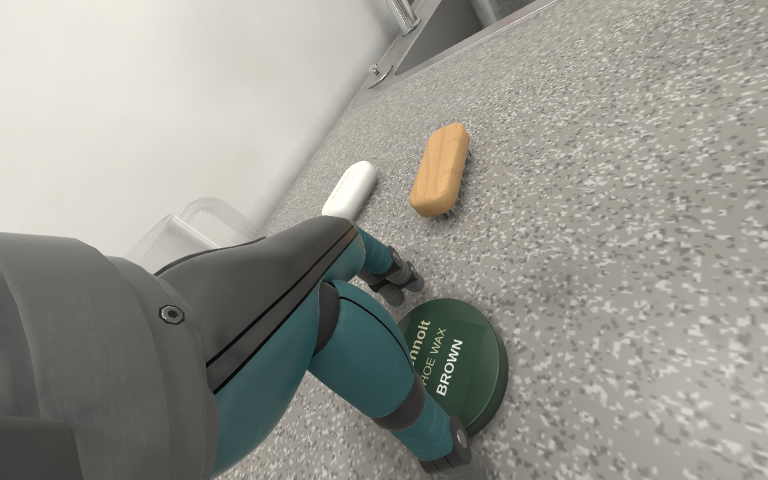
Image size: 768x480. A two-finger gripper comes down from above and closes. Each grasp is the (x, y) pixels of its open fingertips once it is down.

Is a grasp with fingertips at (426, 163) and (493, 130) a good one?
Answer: Yes

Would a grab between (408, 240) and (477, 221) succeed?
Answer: No

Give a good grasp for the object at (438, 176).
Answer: [[410, 208], [473, 223]]

